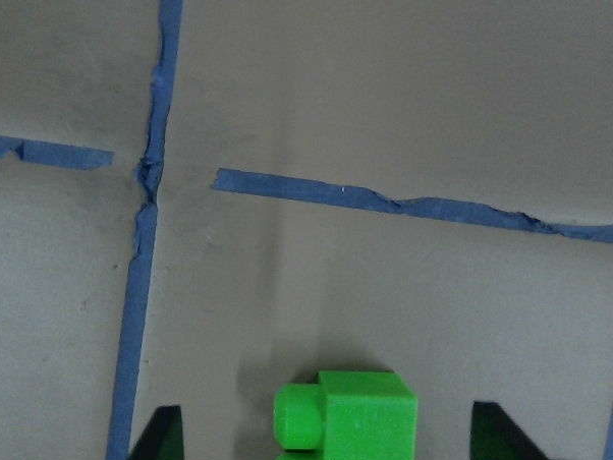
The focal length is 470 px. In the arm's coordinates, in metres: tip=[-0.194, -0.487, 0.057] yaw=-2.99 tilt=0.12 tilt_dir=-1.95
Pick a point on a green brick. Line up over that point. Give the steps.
Green brick: at (344, 427)
Where the gripper would land: (306, 366)
Error right in the image ≈ 0.012 m
Error up in the image ≈ -0.016 m
Image right, in the arm's axes = (cos(yaw), sin(yaw)) = (cos(-2.99), sin(-2.99)) = (-0.989, -0.151)
Image up, in the arm's axes = (-sin(yaw), cos(yaw)) = (0.151, -0.989)
Move = error right * image right + error up * image up = 0.012 * (-0.989, -0.151) + (-0.016) * (0.151, -0.989) = (-0.014, 0.014) m
New position = tip + move = (-0.194, -0.487) + (-0.014, 0.014) = (-0.208, -0.473) m
Length of the move = sqrt((-0.014)^2 + 0.014^2) = 0.01980 m
Already lined up (within 0.02 m)? 0.01980 < 0.02, so yes
